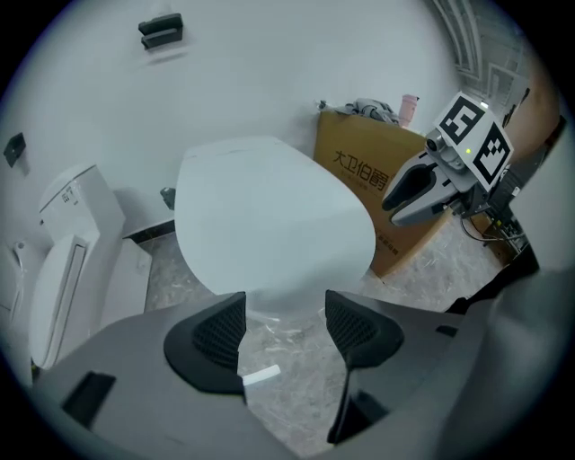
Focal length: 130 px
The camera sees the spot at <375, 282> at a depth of 62 centimetres.
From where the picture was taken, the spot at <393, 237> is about 53 centimetres away.
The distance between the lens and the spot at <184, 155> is 40 centimetres.
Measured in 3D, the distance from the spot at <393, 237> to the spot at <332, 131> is 64 centimetres.
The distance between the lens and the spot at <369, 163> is 52 centimetres.
